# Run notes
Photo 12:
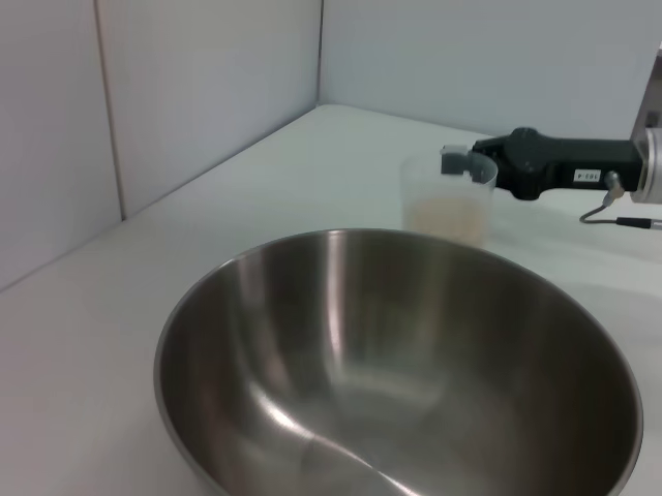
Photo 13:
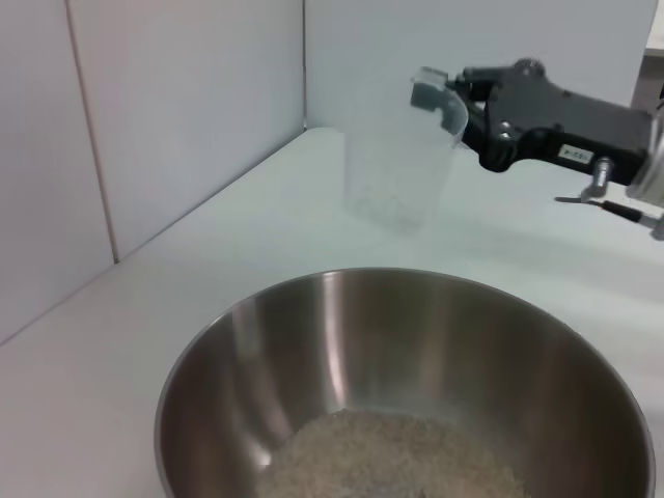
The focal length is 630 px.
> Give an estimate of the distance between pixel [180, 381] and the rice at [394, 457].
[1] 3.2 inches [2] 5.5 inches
[2]
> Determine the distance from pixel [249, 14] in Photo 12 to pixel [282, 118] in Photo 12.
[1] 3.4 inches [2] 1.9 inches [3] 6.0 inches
[3]
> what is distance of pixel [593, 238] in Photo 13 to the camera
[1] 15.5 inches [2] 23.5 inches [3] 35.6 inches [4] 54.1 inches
[2]
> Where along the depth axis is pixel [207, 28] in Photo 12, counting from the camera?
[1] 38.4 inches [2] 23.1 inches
[2]
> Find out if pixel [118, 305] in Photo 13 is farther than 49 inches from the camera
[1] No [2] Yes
[1]
